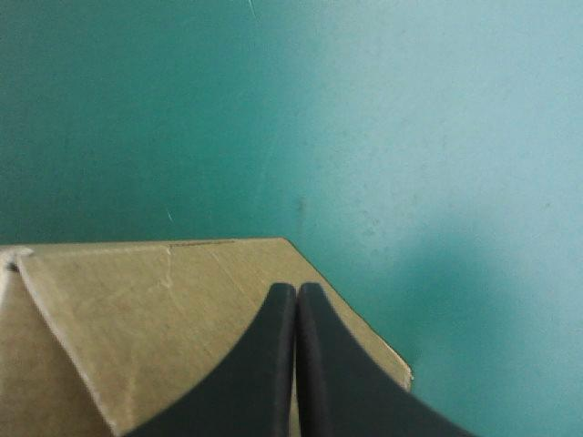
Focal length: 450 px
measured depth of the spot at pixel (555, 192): 9.2 in
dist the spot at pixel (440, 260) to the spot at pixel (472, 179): 1.9 in
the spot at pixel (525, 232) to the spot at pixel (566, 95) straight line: 2.9 in
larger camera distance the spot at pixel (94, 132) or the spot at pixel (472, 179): the spot at pixel (94, 132)
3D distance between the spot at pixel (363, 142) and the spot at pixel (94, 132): 8.0 in
